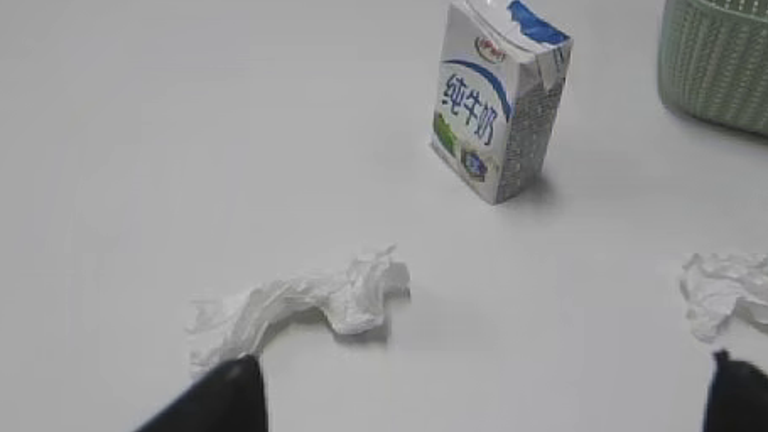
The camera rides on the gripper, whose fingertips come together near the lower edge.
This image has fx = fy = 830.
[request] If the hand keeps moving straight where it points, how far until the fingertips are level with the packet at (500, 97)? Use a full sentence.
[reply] The along-axis distance from the fingertips to the packet at (500, 97) works out to 317 mm.
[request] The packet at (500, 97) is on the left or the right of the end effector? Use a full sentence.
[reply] With the gripper as reference, the packet at (500, 97) sits to the right.
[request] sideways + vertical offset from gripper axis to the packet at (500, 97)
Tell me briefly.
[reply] It's 13 mm to the right and 32 mm down.
